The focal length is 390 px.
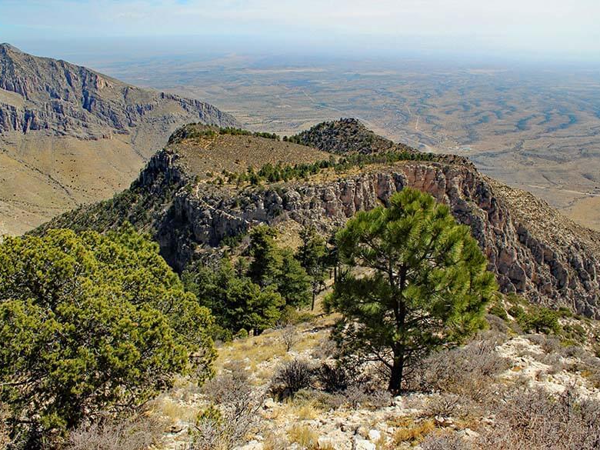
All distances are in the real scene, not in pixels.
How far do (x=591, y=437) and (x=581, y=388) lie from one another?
17.2ft

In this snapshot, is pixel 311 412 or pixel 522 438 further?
pixel 311 412

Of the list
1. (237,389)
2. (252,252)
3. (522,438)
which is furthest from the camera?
(252,252)

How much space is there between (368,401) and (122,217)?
2297 inches

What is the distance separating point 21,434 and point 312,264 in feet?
97.8

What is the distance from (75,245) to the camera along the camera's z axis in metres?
9.25

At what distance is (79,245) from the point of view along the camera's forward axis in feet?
30.8

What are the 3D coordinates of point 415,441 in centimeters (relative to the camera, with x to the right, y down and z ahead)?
(211, 395, 723)

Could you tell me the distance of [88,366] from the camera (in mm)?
7555

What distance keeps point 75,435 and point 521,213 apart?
57.7 metres

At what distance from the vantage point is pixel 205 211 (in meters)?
44.7

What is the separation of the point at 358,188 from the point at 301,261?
13.7 metres

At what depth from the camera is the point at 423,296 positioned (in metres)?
9.46

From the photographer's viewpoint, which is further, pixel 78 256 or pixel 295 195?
pixel 295 195

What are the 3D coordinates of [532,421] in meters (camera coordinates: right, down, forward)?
(3.97, 3.35, 6.81)

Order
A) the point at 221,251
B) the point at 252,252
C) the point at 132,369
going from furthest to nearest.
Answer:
the point at 221,251
the point at 252,252
the point at 132,369

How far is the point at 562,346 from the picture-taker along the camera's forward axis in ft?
53.4

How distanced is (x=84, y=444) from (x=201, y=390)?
4.51 metres

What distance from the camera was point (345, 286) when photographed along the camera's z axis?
10689mm

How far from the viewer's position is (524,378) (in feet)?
36.0

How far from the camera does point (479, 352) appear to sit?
1235 cm

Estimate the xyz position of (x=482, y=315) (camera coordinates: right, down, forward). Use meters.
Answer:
(4.46, 2.20, 9.70)

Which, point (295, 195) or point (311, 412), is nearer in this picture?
point (311, 412)
